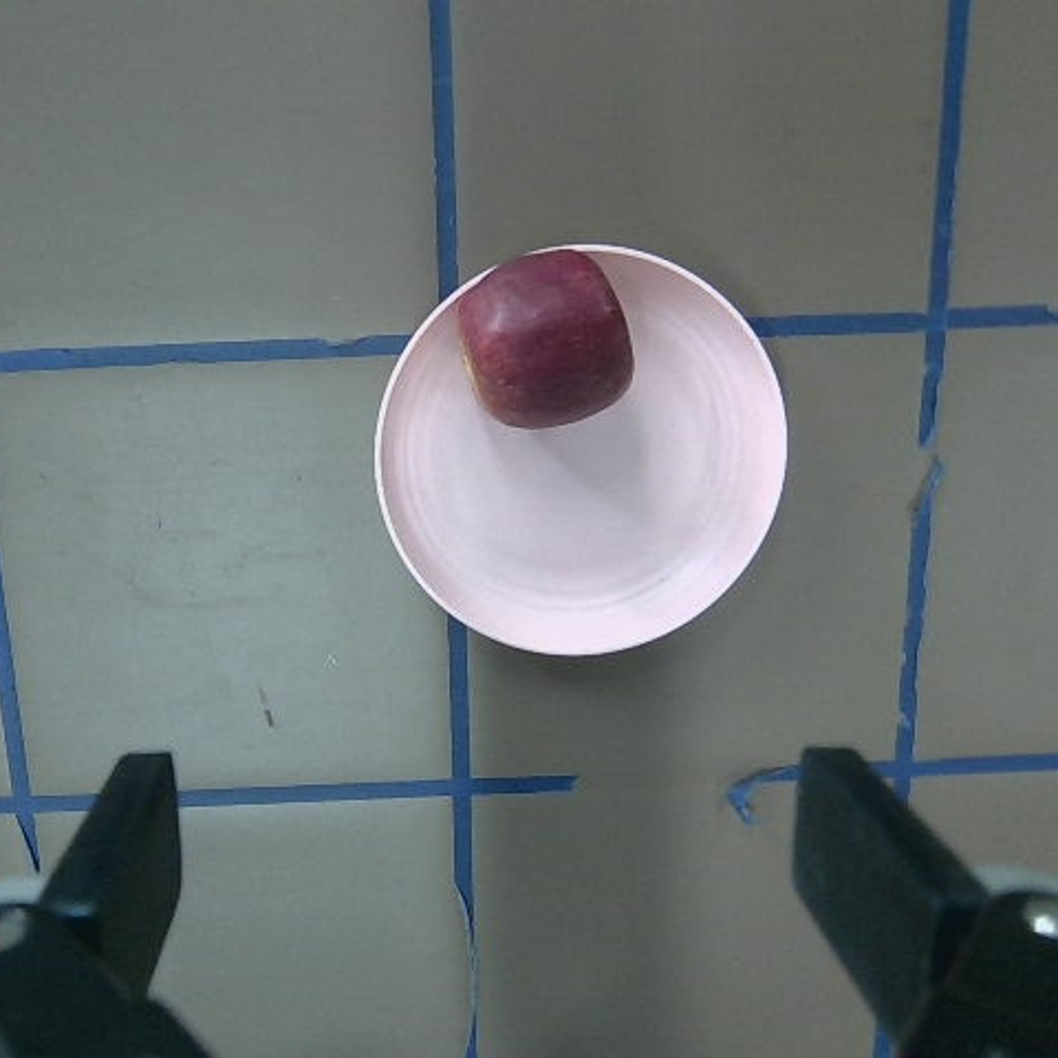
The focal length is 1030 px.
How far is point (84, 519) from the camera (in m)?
0.53
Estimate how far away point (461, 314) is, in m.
0.45
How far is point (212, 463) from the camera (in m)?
0.52
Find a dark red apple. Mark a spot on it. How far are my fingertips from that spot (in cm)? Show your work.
Where the fingertips would meet: at (484, 775), depth ~ 15.9 cm
Dark red apple: at (547, 340), depth ~ 43.0 cm
Forward = object depth - fingertip depth = 43.0 - 15.9 = 27.1 cm
Right of the fingertips ~ 4.6 cm
Down from the fingertips ~ -11.6 cm
Total distance = sqrt(forward**2 + right**2 + down**2) = sqrt(27.1**2 + 4.6**2 + (-11.6)**2) = 29.8 cm
